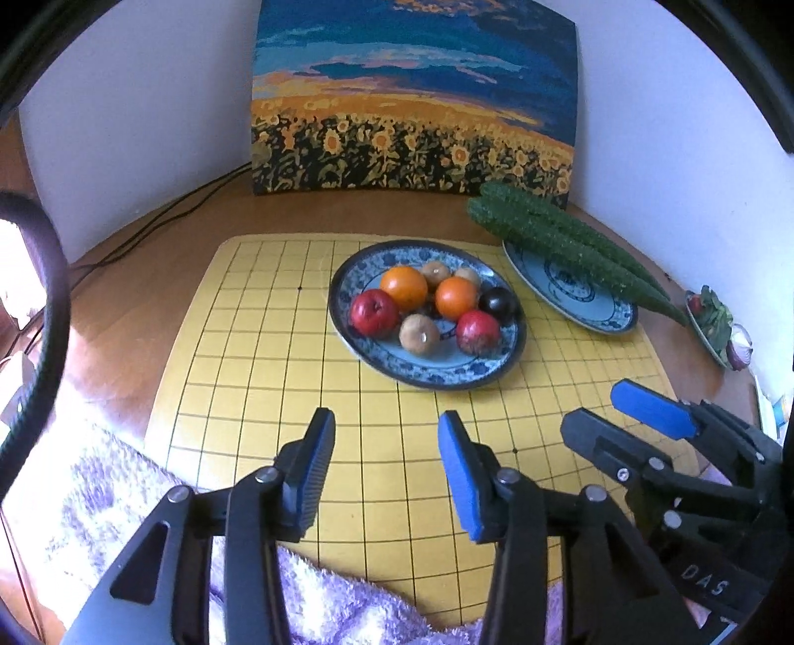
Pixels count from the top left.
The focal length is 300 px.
Q: what is distance of the red apple at <373, 310> to the camera
Give it in inches. Roughly is fine. Leave out the unit.
A: 7
Q: The blue-patterned plate at <445, 370> vs the sunflower painting at <439, 95>, which is nearer the lens?
A: blue-patterned plate
Q: Looking at the picture, what's the actual width of the red apple at <373, 310>? Give it in inches. Roughly is fine. Leave out the unit.
A: 1
